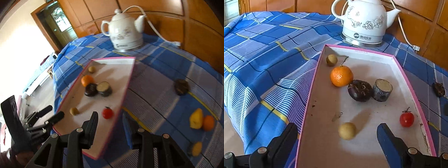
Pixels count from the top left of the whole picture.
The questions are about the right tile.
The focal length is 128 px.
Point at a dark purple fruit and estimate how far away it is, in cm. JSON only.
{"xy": [359, 90], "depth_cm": 20.4}
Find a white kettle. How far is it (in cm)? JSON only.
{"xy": [363, 17], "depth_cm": 33.2}
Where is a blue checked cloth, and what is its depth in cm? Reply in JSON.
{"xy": [258, 61], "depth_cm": 26.8}
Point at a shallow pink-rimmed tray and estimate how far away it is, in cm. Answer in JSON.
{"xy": [307, 111], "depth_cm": 16.7}
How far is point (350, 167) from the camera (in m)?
0.140
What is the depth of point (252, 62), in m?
0.257
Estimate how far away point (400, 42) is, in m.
0.497
